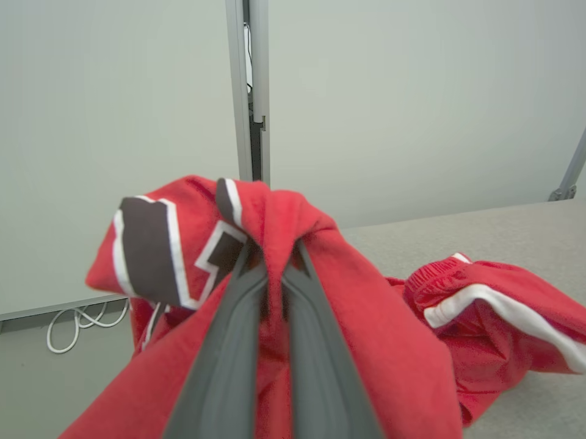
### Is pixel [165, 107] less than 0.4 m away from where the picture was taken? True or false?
false

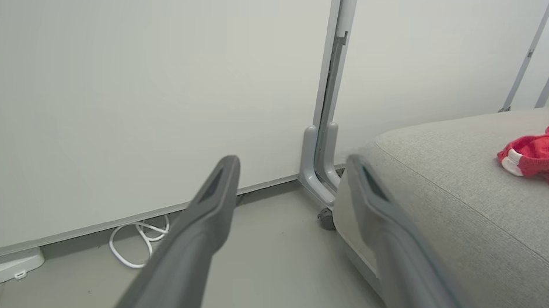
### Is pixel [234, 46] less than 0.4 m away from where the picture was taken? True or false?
false

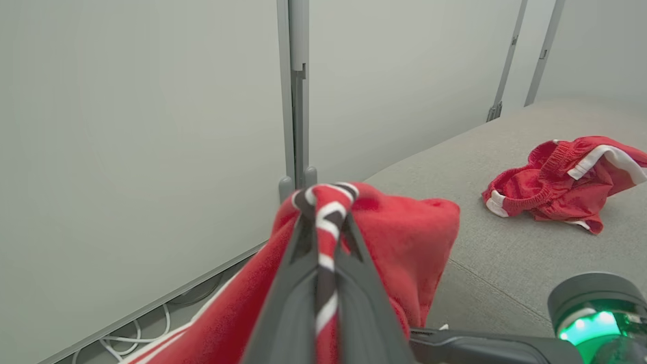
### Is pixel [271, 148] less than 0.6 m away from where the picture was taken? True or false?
false

